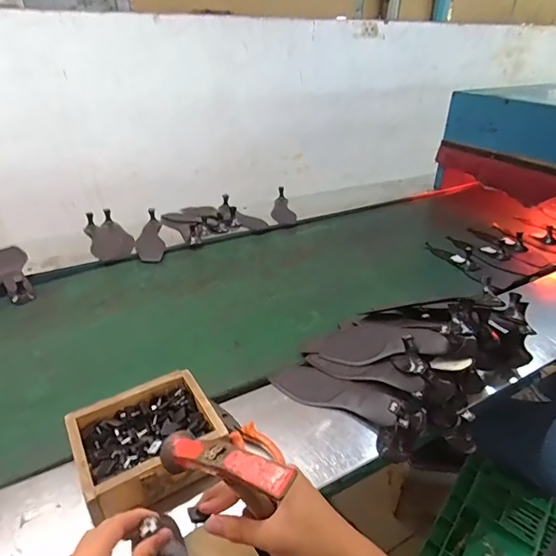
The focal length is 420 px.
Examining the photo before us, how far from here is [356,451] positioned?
23.68 inches

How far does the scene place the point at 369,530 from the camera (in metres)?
1.242

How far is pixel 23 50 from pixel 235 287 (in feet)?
4.311

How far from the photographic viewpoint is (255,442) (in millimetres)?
591

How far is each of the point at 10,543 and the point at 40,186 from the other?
159.9cm

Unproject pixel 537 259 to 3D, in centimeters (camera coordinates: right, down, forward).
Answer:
(70.3, -4.9, 113.6)

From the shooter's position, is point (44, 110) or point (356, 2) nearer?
point (44, 110)

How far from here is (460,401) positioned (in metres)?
0.690

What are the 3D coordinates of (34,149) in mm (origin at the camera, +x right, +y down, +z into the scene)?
(-986, -521, 1701)

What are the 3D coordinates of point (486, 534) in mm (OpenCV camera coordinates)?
(357, 439, 719)

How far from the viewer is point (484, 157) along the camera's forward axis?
4.474ft

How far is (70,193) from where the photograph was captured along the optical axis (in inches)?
71.92

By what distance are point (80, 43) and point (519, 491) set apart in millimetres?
1971

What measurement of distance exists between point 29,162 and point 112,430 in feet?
5.003

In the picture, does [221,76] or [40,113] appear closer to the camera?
[40,113]

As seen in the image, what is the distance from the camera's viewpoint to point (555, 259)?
1135 millimetres

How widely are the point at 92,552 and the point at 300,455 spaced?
30.6 centimetres

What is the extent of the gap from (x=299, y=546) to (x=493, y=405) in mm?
677

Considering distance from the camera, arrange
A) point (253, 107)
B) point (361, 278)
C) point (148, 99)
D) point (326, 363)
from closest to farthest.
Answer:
point (326, 363)
point (361, 278)
point (148, 99)
point (253, 107)

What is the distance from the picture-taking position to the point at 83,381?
76.9 cm

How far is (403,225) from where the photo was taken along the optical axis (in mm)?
1241

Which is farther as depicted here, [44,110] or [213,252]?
[44,110]

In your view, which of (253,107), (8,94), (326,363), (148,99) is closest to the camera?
(326,363)
